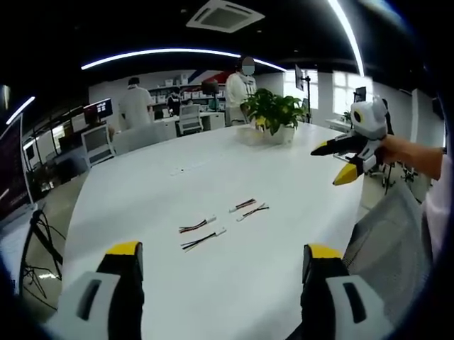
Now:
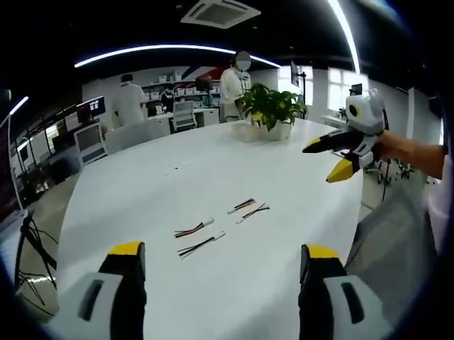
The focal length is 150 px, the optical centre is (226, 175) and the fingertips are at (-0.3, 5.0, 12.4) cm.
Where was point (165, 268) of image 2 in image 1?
[168, 260]
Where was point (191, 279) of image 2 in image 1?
[192, 271]
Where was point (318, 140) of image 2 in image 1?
[325, 144]
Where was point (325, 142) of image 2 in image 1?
[331, 146]
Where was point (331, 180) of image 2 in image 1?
[337, 183]
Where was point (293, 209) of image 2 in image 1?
[293, 209]
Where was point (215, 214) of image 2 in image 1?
[217, 212]
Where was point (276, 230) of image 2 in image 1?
[275, 228]
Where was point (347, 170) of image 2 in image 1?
[352, 173]
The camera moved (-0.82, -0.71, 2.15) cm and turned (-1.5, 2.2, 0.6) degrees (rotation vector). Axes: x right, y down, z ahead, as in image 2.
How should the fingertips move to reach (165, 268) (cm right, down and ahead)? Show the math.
Same point in image 1: (168, 260)
Lens distortion: too large to triangulate
Depth by eye ≈ 21.2 cm
Right of the camera ≈ -10.8 cm
Down from the camera ≈ 16.5 cm
From the fingertips = (right, down, depth) - fingertips = (-10.8, 16.5, 21.2) - (-0.3, 5.0, 12.4) = (-10.5, 11.5, 8.8) cm
Is that point where the fingertips would close? no
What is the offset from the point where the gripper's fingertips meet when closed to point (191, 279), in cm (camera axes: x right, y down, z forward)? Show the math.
Same point in image 1: (192, 271)
Lens distortion: too large to triangulate
Depth by eye ≈ 19.7 cm
Right of the camera ≈ -5.8 cm
Down from the camera ≈ 17.1 cm
From the fingertips = (right, down, depth) - fingertips = (-5.8, 17.1, 19.7) - (-0.3, 5.0, 12.4) = (-5.5, 12.1, 7.3) cm
Is that point where the fingertips would close? no
